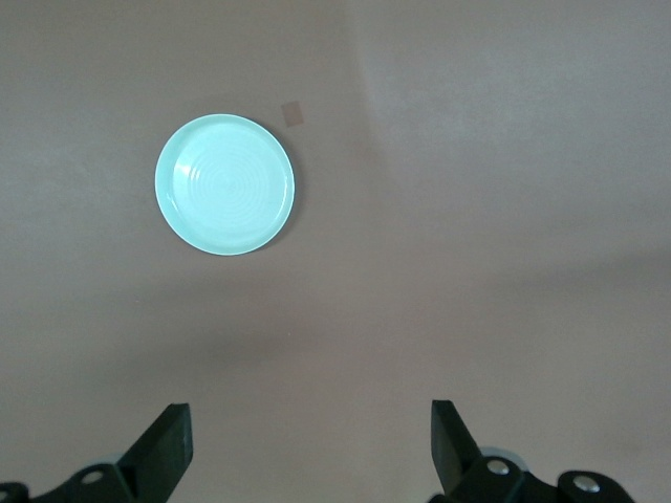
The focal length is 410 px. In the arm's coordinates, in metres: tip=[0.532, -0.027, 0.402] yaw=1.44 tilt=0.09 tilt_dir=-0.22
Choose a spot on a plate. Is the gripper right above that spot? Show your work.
Plate: at (224, 175)
Going straight down, the gripper lands at: (334, 247)
Offset right in the image ~ -0.145 m
Offset up in the image ~ 0.101 m
Image right, in the arm's axes = (cos(yaw), sin(yaw)) = (cos(1.44), sin(1.44)) = (0.130, 0.991)
Image up, in the arm's axes = (-sin(yaw), cos(yaw)) = (-0.991, 0.130)
Move = offset right * image right + offset up * image up = -0.145 * (0.130, 0.991) + 0.101 * (-0.991, 0.130) = (-0.119, -0.131) m
Goal = tip + move = (0.532, -0.027) + (-0.119, -0.131) = (0.413, -0.158) m
Length of the move = sqrt((-0.119)**2 + (-0.131)**2) = 0.177 m
Lined up (within 0.02 m)? 0.177 >= 0.02, so no
